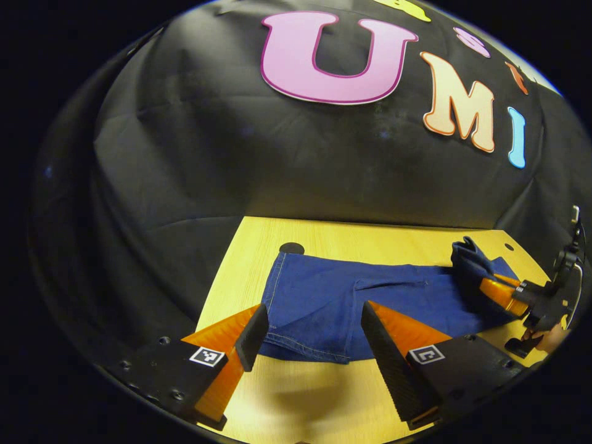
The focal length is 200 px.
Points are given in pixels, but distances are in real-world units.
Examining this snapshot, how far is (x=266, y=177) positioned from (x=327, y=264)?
0.27 meters

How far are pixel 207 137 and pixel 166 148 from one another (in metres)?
0.12

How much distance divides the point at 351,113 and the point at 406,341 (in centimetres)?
43.1

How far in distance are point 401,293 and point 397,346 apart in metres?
0.30

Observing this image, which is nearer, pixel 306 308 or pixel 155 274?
pixel 306 308

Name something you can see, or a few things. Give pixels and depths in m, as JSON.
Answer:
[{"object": "yellow wooden table", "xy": [351, 237], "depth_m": 0.487}, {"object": "cuffs", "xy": [276, 281], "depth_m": 0.355}]

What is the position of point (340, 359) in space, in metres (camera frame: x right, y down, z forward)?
(0.056, 0.220, 0.208)

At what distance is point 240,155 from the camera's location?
42.1 centimetres

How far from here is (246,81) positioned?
1.000 feet

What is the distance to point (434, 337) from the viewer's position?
70 millimetres

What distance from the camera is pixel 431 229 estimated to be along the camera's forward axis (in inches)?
20.59

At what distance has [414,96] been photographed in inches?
11.55

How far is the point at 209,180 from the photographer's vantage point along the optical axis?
0.46 m

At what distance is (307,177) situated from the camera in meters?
0.45

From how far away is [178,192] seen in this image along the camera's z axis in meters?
0.46

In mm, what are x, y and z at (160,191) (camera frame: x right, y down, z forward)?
(-369, -94, 436)

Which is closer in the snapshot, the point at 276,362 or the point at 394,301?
the point at 276,362

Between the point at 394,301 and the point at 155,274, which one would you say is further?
the point at 155,274
